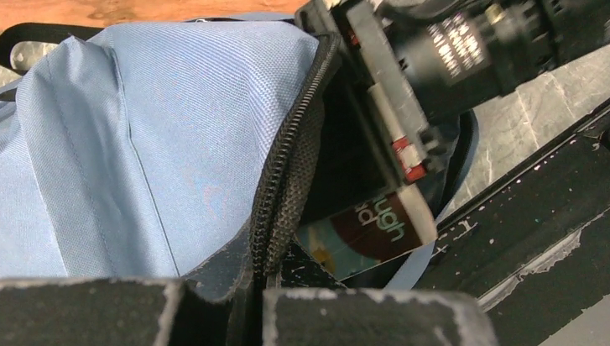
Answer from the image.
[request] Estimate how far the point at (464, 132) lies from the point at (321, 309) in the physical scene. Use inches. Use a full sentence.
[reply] The point at (464, 132) lies at a distance from the point at (321, 309) of about 9.9 in.
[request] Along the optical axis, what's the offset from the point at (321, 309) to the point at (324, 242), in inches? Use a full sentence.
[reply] The distance from the camera to the point at (324, 242) exceeds that to the point at (321, 309) by 6.2 in.
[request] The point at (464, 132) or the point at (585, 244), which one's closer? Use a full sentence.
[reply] Comparing how far the point at (585, 244) and the point at (464, 132) are from the camera, the nearer is the point at (464, 132).
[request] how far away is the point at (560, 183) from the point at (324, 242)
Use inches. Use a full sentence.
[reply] The distance of the point at (324, 242) from the point at (560, 183) is about 10.2 in.
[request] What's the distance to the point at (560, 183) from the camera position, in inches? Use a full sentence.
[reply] The z-distance from the camera to the point at (560, 183) is 13.0 in.
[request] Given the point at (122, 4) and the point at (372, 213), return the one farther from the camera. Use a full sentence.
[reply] In this photo, of the point at (122, 4) and the point at (372, 213), the more distant one is the point at (122, 4).
